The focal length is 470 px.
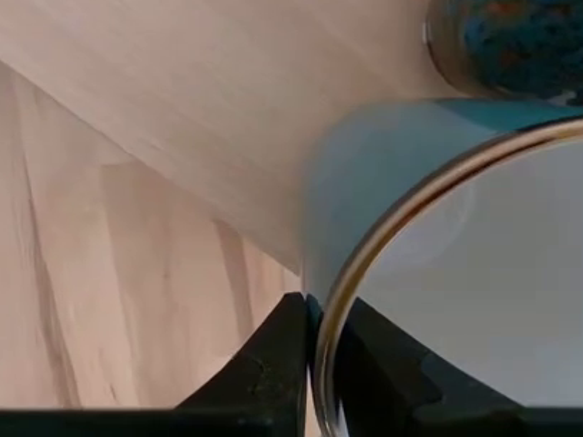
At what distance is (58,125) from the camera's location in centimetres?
31.2

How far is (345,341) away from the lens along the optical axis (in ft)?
0.288

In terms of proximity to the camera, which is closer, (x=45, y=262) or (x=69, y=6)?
(x=69, y=6)

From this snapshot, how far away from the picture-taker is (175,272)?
33.8 cm

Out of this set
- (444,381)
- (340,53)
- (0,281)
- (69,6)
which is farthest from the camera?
(0,281)

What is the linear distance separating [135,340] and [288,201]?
0.649ft

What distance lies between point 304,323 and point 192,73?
13.9 centimetres

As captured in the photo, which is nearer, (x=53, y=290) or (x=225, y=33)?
(x=225, y=33)

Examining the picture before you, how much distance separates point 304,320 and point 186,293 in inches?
10.55

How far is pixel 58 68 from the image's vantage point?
0.181m

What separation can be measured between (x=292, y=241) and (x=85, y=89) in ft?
0.346

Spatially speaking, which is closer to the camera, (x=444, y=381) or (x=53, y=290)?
(x=444, y=381)

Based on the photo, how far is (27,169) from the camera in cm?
31.0

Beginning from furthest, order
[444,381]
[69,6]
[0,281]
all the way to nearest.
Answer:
[0,281]
[69,6]
[444,381]

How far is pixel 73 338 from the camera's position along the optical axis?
0.325 metres

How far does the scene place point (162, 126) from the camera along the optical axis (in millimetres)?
191

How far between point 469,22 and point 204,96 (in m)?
0.104

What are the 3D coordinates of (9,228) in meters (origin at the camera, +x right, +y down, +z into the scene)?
(-0.192, 0.007, 0.310)

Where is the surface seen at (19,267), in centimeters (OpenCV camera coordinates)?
(-18.8, 3.4, 31.3)

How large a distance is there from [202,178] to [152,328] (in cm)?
18.4

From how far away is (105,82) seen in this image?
7.28 inches

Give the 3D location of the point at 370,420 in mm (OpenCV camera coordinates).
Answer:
(13, 34, 77)

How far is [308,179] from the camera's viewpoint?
20.6 centimetres
